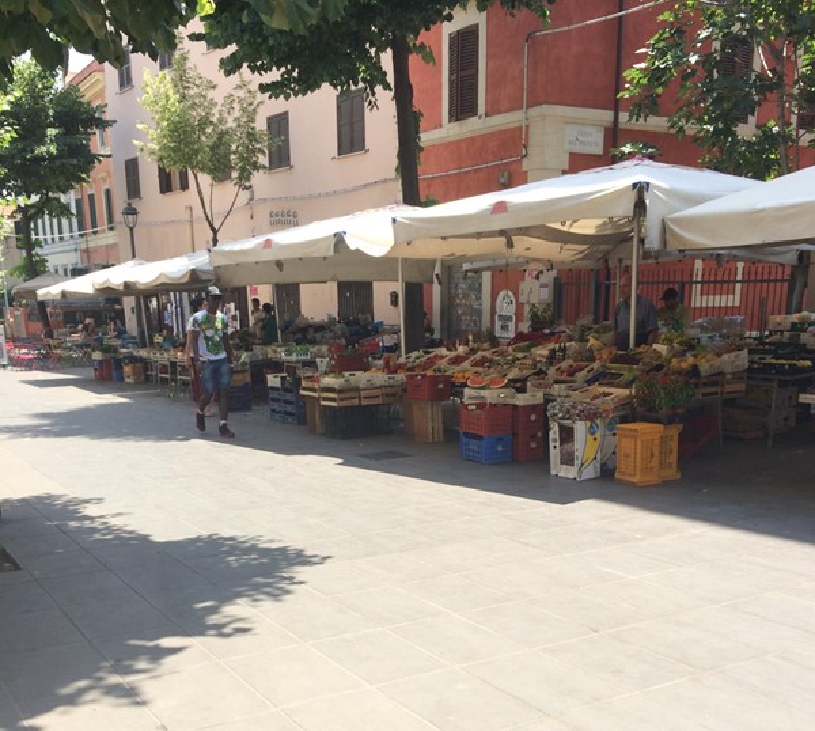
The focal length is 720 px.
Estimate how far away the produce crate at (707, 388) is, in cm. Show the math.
Edge pixels: (696, 387), (721, 387)
True size ≈ 26.6 cm
Size in the image = 721 - 696 = 25 px
Distance from the camera = focal length · true size / size in the image = 720 · 26.6 / 25 = 766.1 cm
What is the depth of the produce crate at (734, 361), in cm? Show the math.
Edge pixels: (720, 364), (749, 359)
True size ≈ 32.3 cm
Size in the image = √((749 - 720)² + (364 - 359)²) = 29 px
Distance from the camera = focal length · true size / size in the image = 720 · 32.3 / 29 = 801.9 cm
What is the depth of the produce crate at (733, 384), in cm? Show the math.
Edge pixels: (734, 372), (734, 397)
True size ≈ 27.1 cm
Size in the image = 397 - 372 = 25 px
Distance from the camera = focal length · true size / size in the image = 720 · 27.1 / 25 = 780.5 cm
